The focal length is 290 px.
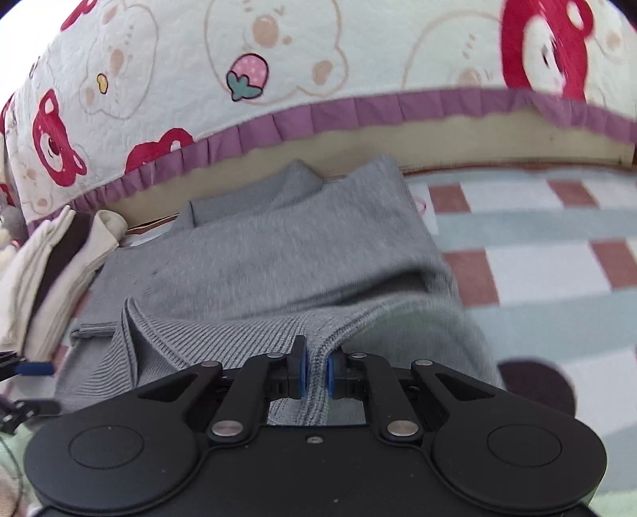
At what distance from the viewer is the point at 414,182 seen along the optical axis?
359mm

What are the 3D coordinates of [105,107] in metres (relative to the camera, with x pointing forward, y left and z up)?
(0.359, 0.364, 0.294)

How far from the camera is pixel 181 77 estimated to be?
32.3 cm

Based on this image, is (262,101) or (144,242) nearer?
(262,101)

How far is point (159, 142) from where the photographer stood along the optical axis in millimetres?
408

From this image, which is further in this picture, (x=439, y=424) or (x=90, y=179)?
(x=90, y=179)

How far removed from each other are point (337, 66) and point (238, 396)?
36.9 cm

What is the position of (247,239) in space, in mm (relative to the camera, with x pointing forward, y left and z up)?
(338, 78, 42)

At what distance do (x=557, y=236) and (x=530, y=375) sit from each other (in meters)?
0.17

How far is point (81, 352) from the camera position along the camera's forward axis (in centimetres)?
31.8

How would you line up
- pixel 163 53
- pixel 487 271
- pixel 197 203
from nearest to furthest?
pixel 487 271
pixel 163 53
pixel 197 203

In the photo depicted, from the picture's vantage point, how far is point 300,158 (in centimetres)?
40.6

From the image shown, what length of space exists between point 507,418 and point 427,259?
0.19 m

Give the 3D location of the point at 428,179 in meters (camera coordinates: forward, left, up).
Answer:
(0.356, -0.150, 0.127)

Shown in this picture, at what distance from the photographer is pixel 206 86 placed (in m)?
0.34

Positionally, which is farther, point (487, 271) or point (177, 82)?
point (177, 82)

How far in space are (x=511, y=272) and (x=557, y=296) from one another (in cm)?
5.1

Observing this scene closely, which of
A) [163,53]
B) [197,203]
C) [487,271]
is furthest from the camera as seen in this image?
[197,203]

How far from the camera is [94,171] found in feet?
1.51

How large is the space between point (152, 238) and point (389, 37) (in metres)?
0.50

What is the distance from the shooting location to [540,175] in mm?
302

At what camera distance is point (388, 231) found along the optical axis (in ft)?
0.90

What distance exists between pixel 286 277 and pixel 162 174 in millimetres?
346
